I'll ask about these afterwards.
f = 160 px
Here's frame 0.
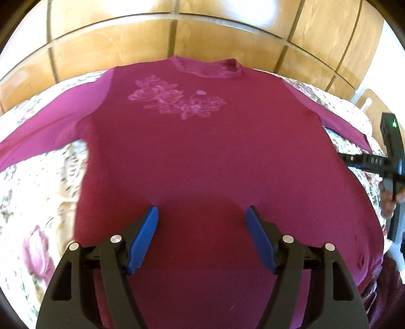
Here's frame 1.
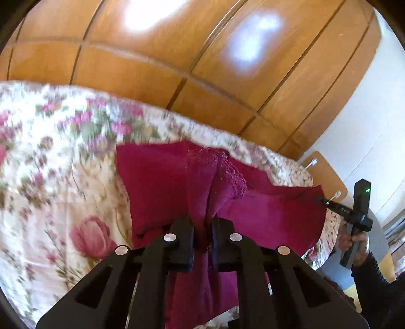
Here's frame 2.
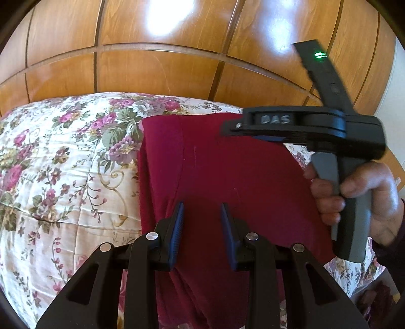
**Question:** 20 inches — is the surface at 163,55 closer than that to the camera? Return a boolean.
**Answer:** True

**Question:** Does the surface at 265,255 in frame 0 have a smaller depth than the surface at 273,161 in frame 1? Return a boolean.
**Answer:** True

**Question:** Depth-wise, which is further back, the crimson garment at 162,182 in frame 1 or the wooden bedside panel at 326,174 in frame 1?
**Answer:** The wooden bedside panel

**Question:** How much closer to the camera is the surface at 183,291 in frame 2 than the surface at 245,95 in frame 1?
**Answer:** 20.2 inches

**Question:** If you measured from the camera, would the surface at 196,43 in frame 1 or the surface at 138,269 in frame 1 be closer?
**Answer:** The surface at 138,269 in frame 1

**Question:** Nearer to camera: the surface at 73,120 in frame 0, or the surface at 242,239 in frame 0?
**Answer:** The surface at 242,239 in frame 0

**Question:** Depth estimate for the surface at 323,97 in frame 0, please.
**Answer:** 16.6 inches

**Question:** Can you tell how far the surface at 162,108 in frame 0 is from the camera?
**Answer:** 7.1 inches

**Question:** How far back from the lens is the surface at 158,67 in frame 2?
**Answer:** 14.7 inches

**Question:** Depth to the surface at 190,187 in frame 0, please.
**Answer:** 5.0 inches

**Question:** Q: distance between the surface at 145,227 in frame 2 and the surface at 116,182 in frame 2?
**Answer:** 3.2 inches

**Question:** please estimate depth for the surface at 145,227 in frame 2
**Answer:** 4.9 inches

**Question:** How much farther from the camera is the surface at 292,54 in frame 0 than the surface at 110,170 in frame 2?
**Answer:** 7.9 inches

